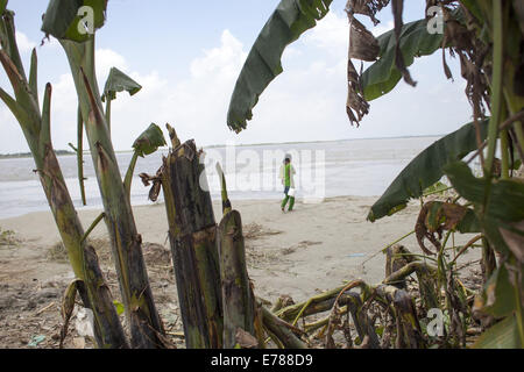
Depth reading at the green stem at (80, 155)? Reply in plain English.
About 3.01 meters from the camera.
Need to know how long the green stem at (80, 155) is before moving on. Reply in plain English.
I'd put the green stem at (80, 155) at 0.56 meters.
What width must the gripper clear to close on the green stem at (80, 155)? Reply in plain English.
Probably around 0.03 meters.
